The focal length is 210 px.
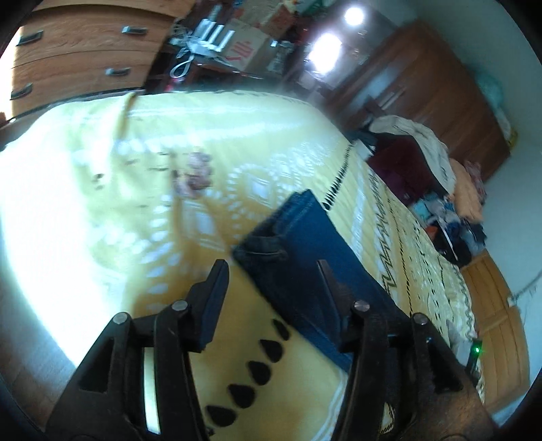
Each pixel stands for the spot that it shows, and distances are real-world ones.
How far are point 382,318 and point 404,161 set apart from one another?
1.73 m

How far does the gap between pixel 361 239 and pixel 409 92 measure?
1.96 m

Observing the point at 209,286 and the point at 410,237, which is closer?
the point at 209,286

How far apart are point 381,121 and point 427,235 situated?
1.02 metres

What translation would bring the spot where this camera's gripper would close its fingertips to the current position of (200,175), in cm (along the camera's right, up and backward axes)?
(-6.4, 7.4, -5.7)

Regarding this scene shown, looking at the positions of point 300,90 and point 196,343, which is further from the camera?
point 300,90

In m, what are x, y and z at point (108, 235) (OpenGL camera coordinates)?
(-0.096, -0.012, -0.097)

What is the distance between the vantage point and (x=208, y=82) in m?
1.00

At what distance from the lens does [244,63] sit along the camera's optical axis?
42.48 inches

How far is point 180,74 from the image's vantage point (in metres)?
0.82

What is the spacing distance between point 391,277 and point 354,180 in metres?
0.40

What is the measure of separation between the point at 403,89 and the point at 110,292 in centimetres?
232.7

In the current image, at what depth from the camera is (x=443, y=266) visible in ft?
3.54

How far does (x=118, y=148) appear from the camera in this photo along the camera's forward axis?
135mm

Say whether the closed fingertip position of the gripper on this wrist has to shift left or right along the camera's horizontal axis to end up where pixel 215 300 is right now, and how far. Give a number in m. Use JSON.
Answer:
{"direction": "left", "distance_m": 0.024}

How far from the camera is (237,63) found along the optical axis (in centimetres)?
108.0

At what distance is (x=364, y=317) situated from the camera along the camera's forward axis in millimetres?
66

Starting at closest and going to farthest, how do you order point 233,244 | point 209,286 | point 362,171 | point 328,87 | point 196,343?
point 196,343, point 209,286, point 233,244, point 362,171, point 328,87

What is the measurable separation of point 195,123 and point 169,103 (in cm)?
5.1

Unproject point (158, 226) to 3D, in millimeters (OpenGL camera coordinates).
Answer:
(-75, -6, -128)

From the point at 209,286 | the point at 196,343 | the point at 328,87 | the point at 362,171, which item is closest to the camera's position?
the point at 196,343

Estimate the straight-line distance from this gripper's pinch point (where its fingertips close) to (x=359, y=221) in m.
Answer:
0.46

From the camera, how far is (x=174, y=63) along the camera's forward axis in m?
0.76

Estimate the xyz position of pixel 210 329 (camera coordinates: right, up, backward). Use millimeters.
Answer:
(-24, -46, -74)

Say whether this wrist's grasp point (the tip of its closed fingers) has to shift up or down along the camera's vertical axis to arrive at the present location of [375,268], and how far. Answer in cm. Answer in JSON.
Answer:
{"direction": "down", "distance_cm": 8.5}

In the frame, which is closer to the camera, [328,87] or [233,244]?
[233,244]

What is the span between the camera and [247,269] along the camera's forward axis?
6.14 inches
